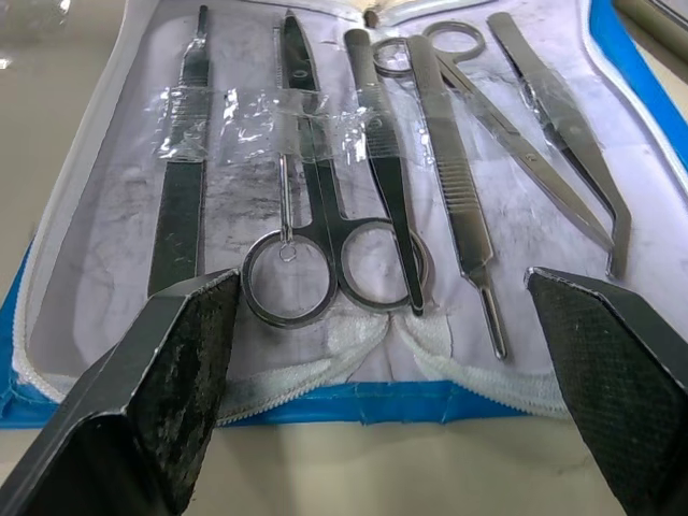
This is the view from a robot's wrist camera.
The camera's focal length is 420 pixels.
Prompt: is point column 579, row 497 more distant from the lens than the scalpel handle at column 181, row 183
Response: No

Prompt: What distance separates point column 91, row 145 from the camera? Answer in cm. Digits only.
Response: 11.5

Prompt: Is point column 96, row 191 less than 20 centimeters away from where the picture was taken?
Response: Yes

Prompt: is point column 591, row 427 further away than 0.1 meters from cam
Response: No

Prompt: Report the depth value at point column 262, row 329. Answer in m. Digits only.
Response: 0.095

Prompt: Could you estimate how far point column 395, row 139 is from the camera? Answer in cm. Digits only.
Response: 12.2

